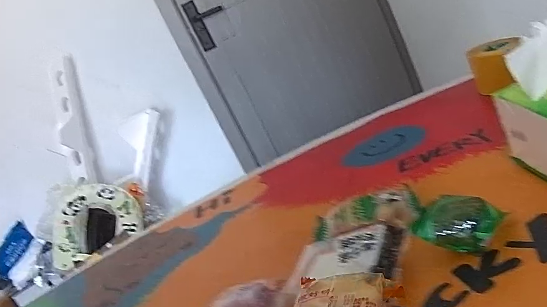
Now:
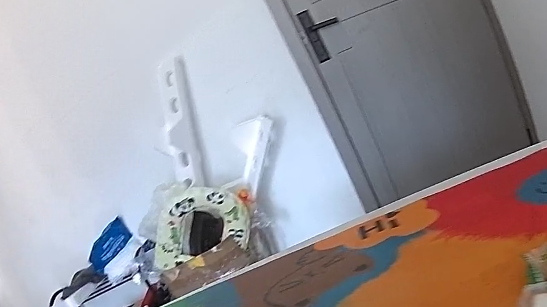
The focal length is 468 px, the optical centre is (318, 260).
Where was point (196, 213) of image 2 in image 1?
[91, 210]
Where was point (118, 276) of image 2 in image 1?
[22, 280]
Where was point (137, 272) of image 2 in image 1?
[38, 274]
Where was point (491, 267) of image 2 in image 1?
[297, 233]
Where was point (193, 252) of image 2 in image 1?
[90, 250]
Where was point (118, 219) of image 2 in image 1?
[19, 223]
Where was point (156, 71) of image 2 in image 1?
[47, 71]
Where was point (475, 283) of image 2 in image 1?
[277, 250]
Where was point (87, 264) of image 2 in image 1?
out of view
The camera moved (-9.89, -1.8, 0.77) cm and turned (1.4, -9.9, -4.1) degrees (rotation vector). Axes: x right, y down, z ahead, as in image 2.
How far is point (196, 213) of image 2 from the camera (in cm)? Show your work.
Match in image 1: (91, 210)
Lens distortion: too large to triangulate
Depth by eye ≈ 175.4 cm
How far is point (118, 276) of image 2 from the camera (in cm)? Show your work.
Match in image 1: (22, 280)
Lens distortion: too large to triangulate
Depth by eye ≈ 201.6 cm
